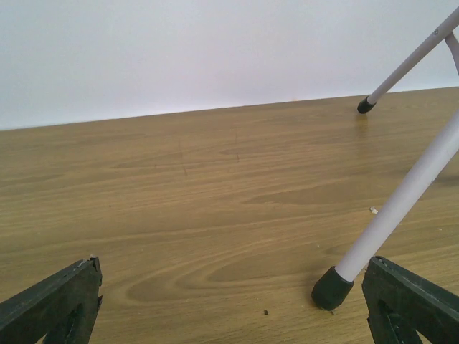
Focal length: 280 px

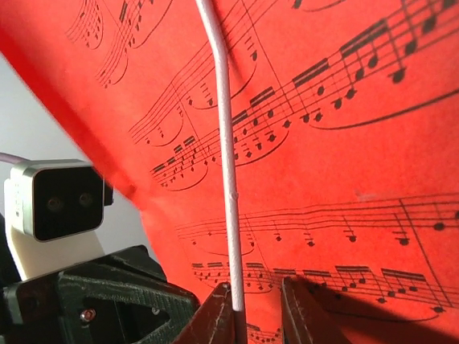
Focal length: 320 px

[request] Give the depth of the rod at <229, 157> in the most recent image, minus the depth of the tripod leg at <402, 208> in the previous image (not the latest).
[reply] -8.7 centimeters
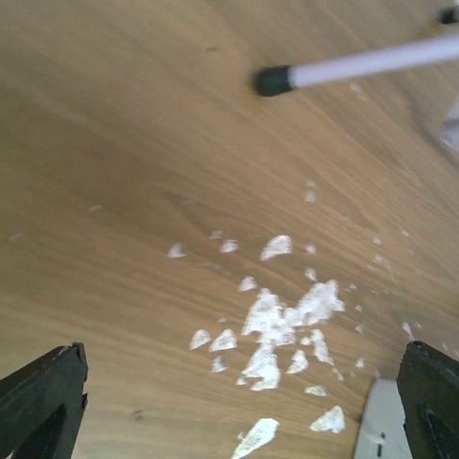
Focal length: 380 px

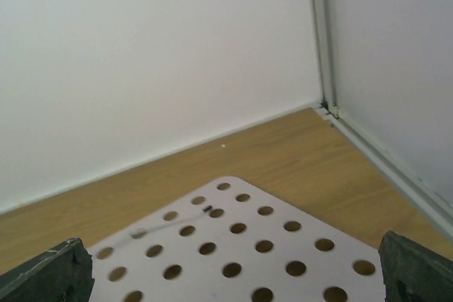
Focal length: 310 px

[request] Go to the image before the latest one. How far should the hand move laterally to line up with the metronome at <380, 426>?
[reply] Right: 10.3 centimeters
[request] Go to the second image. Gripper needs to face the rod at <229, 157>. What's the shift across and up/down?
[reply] Left: 0.7 centimeters, up: 4.5 centimeters
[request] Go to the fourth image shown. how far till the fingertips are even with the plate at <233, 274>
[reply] 14.9 centimeters
